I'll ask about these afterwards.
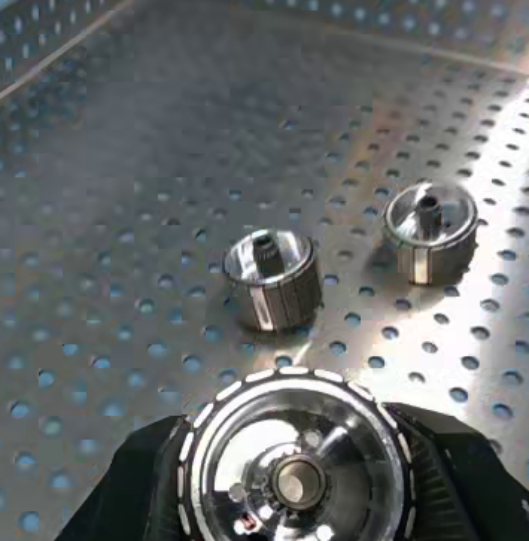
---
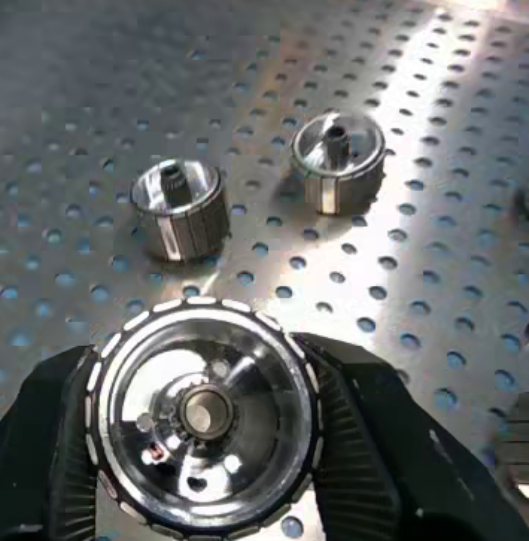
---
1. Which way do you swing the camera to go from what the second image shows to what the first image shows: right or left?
left
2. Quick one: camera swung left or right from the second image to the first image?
left
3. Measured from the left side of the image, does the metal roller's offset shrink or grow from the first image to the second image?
shrink
